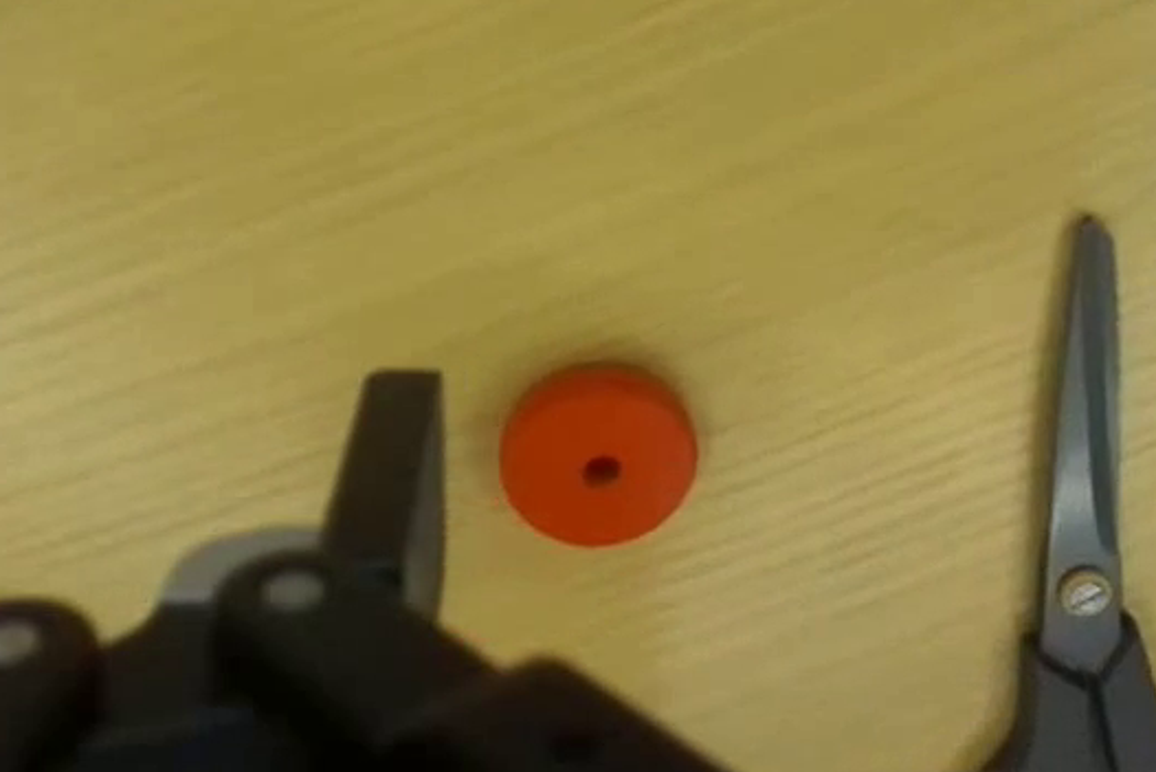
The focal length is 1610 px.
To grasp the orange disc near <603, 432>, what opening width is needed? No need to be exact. Approximately 4 centimetres
